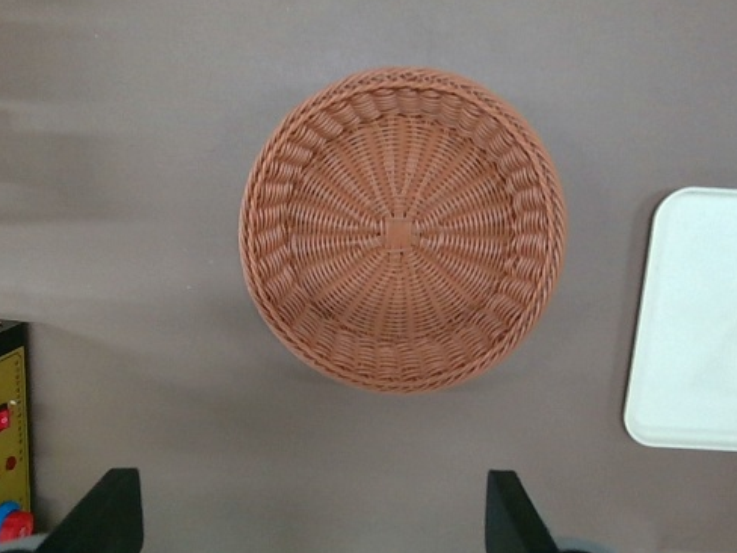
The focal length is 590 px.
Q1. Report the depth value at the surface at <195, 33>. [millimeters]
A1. The surface at <195, 33> sits about 554 millimeters away.

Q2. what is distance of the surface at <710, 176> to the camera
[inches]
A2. Its depth is about 22.2 inches.

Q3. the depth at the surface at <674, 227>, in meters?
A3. 0.571 meters, roughly.

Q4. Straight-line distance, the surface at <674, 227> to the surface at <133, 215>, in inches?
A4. Just about 21.0 inches.

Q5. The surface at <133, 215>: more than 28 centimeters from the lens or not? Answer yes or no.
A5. yes

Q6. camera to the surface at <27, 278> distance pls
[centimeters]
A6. The depth is 60.1 centimeters.

